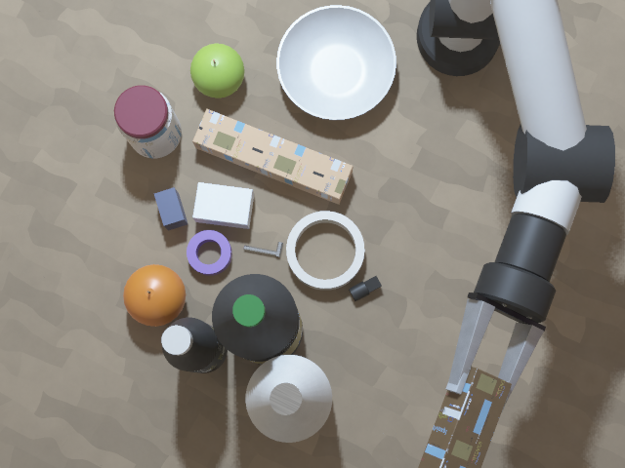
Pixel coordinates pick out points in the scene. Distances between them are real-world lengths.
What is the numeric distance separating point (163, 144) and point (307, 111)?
0.185m

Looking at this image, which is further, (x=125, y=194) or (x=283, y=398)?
(x=125, y=194)

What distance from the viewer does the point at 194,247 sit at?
4.118ft

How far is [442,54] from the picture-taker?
127.3 cm

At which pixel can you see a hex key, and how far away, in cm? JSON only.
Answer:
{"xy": [265, 251], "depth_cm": 126.6}

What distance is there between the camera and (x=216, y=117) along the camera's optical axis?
1.262 m

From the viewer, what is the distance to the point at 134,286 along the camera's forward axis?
1203 mm

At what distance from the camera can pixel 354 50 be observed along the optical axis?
51.49 inches

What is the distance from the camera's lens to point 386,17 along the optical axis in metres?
1.318

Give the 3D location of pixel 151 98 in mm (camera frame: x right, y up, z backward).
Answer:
(-192, 161, -1193)

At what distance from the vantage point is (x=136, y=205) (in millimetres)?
1284

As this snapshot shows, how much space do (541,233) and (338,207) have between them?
33.5 centimetres

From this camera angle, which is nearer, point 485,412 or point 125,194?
point 485,412

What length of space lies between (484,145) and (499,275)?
32.6 centimetres

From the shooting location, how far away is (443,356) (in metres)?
1.248

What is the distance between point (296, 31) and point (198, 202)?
0.256 metres

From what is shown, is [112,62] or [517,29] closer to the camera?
[517,29]

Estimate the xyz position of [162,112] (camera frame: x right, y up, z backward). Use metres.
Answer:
(-0.178, 0.145, -1.191)
